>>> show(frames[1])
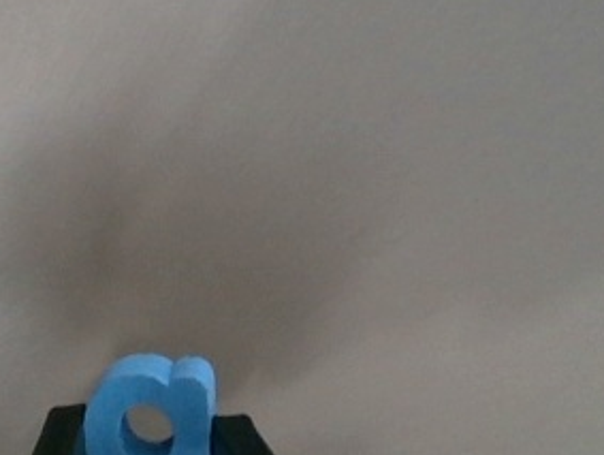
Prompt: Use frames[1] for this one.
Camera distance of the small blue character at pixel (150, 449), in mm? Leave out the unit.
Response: 155

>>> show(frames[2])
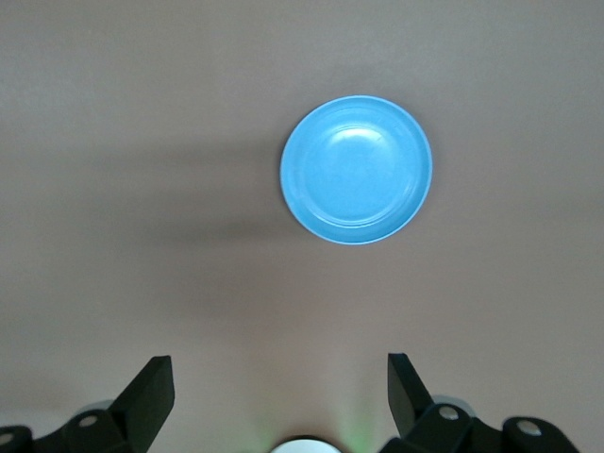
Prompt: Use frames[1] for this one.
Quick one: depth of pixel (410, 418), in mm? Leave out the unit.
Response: 193

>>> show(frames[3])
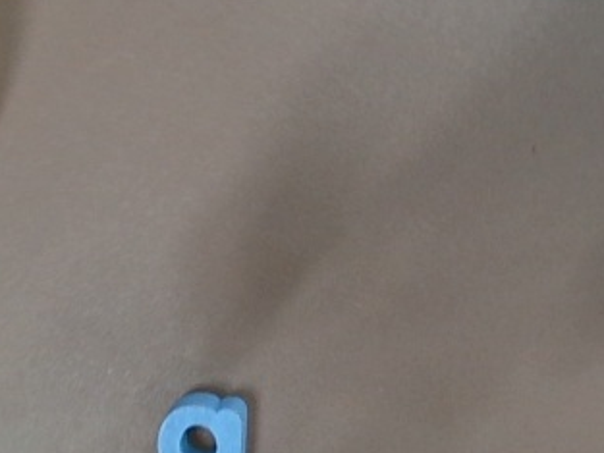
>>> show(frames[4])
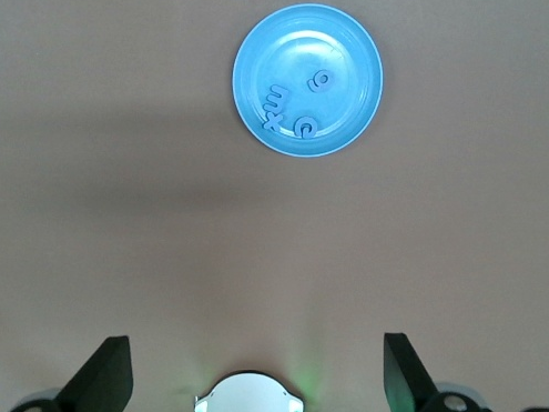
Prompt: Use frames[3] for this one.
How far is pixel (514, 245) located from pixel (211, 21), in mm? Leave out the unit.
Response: 97

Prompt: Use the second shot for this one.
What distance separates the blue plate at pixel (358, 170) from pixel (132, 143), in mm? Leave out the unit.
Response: 307

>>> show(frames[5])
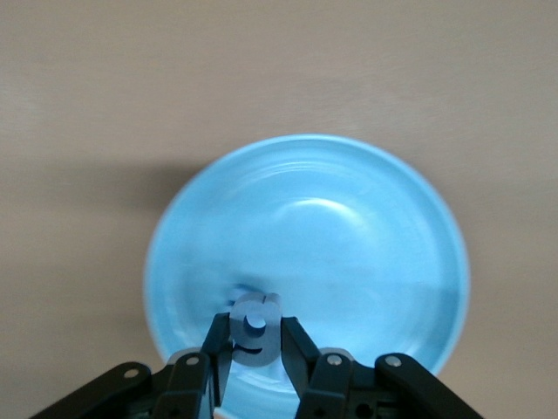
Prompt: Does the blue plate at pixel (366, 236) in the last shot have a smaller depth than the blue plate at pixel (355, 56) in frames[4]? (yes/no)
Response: yes

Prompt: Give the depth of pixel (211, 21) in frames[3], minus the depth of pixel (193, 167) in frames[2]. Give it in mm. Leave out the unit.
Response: -309

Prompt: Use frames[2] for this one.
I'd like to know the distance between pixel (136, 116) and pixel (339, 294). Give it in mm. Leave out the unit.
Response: 379

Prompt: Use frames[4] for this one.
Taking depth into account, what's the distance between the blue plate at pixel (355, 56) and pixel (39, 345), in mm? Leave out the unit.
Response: 684

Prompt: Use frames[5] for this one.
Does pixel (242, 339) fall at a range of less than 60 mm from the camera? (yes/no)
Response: no

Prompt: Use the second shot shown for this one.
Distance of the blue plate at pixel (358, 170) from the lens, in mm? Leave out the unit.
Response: 493

